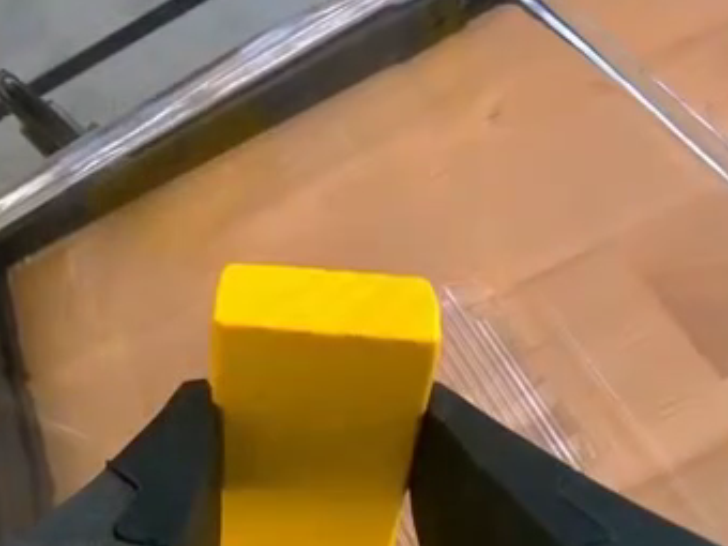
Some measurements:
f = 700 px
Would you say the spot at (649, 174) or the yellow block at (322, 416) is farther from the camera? My answer is the spot at (649, 174).
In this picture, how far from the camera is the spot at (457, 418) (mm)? The spot at (457, 418) sits about 93 mm away.
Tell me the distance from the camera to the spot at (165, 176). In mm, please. Estimated at 264 mm.
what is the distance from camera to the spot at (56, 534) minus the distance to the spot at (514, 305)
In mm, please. Looks like -160 mm.
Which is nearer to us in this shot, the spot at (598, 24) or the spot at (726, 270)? The spot at (726, 270) sits closer.
